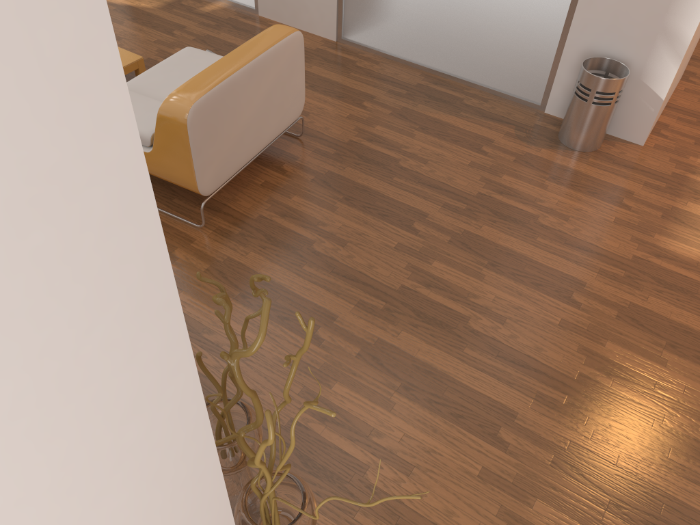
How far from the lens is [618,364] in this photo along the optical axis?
241 cm

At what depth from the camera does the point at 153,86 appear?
3.08m

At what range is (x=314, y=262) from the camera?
9.00 feet

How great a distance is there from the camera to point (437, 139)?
3.47 m

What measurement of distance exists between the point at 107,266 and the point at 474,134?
320 centimetres

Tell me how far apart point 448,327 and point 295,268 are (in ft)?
2.37

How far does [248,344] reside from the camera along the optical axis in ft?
7.90

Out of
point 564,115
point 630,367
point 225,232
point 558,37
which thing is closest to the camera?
point 630,367

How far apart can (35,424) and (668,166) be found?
3.55 metres

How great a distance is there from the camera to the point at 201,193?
8.91 feet

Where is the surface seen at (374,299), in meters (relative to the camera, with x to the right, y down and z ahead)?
(0.10, 0.16, 2.60)

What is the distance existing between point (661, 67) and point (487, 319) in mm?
1787

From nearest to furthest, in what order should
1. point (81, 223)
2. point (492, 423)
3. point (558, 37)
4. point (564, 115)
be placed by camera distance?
point (81, 223) < point (492, 423) < point (558, 37) < point (564, 115)

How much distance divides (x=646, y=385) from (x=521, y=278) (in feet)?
2.19

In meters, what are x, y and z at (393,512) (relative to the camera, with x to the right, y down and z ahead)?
(0.14, 0.81, 1.96)

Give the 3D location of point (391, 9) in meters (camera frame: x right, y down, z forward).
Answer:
(0.27, -1.64, 3.91)

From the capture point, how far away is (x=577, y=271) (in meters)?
2.76

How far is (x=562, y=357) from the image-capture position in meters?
2.42

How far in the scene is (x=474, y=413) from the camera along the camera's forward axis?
7.31ft

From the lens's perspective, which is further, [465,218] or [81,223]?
[465,218]

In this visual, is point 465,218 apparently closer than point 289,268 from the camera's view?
No

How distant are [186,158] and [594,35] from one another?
229 centimetres
